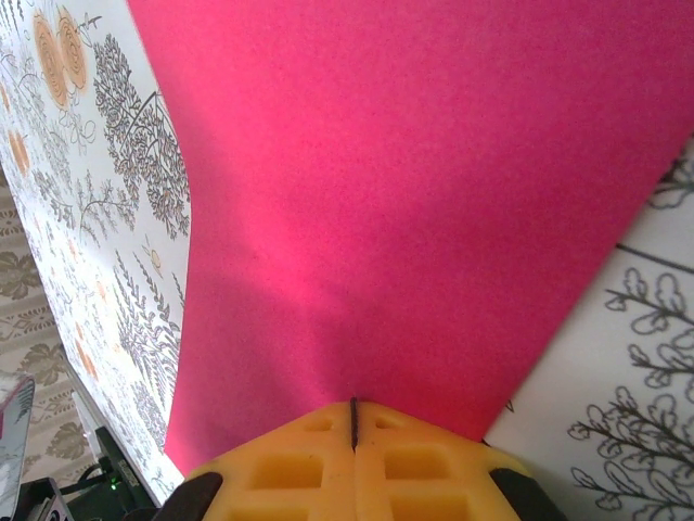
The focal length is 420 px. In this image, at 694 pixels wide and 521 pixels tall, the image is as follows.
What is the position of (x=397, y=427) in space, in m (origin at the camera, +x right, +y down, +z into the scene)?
(0.009, 0.030, 0.077)

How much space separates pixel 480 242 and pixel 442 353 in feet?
0.070

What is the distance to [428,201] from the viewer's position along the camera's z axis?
0.214ft

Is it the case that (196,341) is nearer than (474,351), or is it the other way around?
(474,351)

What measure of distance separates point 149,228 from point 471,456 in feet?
0.466

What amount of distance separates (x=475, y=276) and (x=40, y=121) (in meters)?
0.288

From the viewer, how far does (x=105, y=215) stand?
0.203 meters

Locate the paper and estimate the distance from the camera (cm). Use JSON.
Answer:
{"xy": [412, 185], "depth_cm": 6.6}

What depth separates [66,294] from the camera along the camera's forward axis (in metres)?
0.383

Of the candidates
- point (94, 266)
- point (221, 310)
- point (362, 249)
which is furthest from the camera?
point (94, 266)

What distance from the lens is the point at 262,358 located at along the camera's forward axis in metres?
0.119

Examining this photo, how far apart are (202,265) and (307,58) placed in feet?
0.253

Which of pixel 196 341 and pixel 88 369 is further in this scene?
pixel 88 369

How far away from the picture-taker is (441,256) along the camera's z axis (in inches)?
2.62

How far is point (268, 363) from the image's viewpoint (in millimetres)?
117

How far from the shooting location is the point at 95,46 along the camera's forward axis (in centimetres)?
14.7

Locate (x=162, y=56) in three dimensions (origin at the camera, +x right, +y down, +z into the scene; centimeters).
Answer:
(-5.1, -5.5, 11.3)

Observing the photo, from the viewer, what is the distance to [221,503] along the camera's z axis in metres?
0.055
